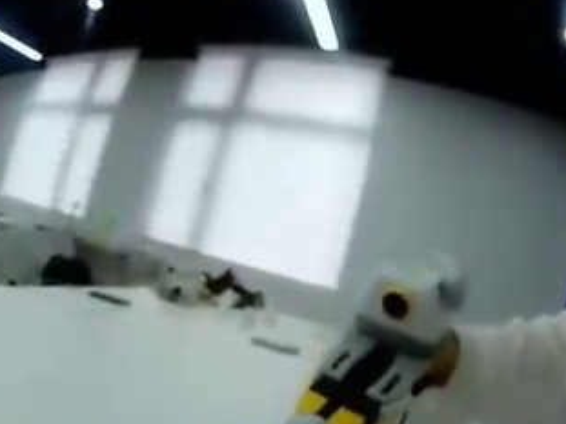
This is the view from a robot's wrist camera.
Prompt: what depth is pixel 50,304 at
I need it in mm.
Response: 1018 mm

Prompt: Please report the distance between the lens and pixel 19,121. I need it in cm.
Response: 355.2 cm

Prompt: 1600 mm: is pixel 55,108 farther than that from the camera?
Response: yes

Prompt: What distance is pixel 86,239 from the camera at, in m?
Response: 2.700 m

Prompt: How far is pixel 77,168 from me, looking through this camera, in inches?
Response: 125.3 in

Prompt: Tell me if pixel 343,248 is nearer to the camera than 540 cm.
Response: yes

